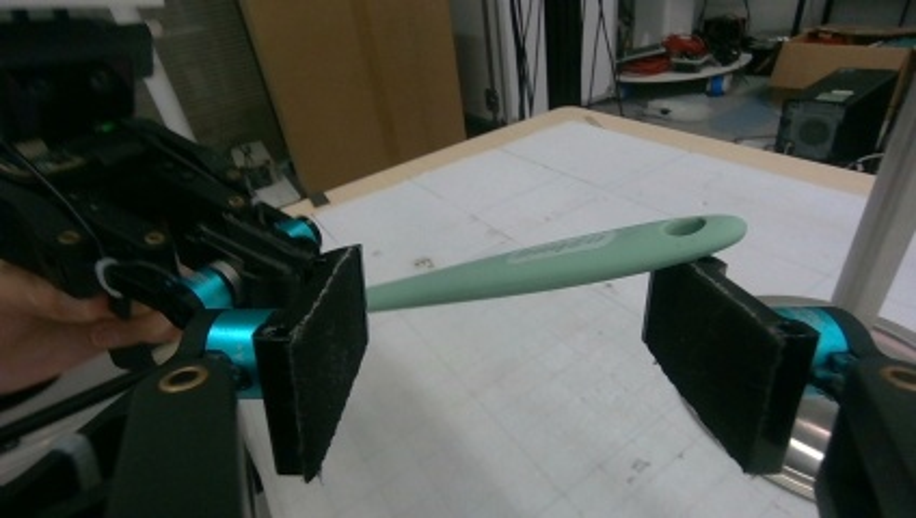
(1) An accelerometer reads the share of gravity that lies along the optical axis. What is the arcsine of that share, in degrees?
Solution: 32
